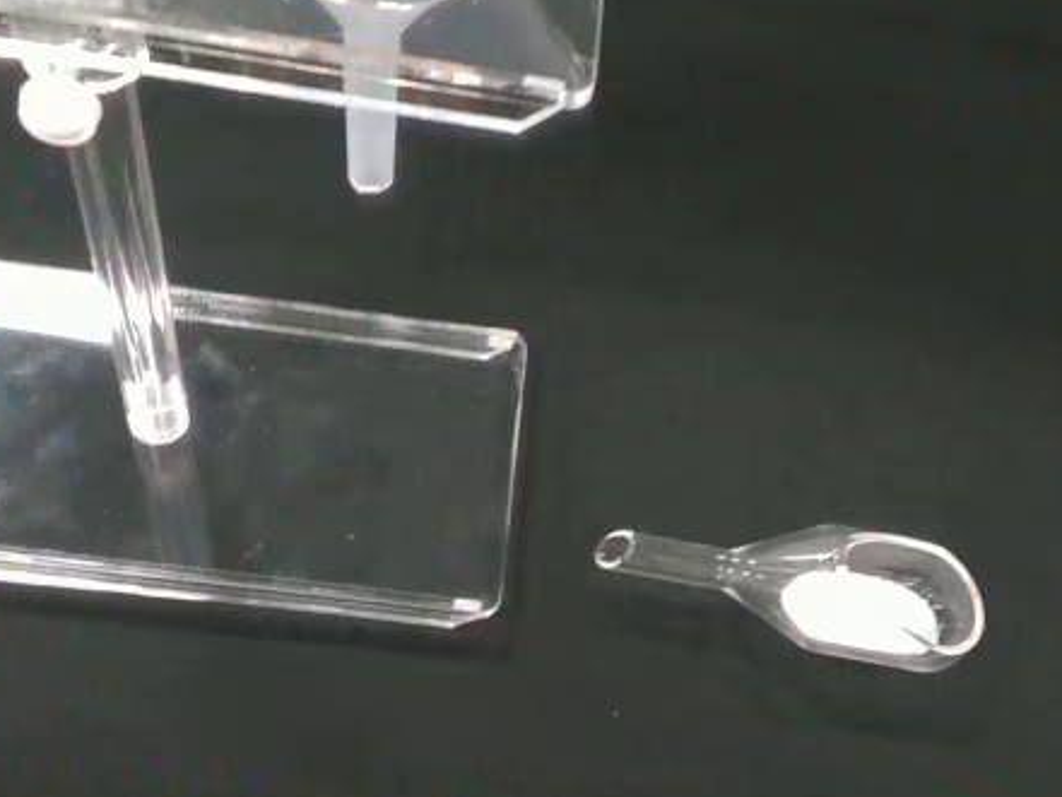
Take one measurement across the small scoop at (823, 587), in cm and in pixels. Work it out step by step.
True size ≈ 10.7 cm
Edge pixels: (599, 547), (983, 617)
Apparent size = √((983 − 599)² + (617 − 547)²) = 390 px
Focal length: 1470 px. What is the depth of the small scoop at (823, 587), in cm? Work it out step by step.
Distance = focal length × true size ÷ apparent size = 1470 × 10.7 ÷ 390 = 40.3 cm
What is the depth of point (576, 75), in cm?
25.3
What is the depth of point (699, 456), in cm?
43.7
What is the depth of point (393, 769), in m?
0.37
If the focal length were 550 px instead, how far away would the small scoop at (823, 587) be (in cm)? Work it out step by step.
Distance = focal length × true size ÷ apparent size = 550 × 10.7 ÷ 390 = 15.1 cm
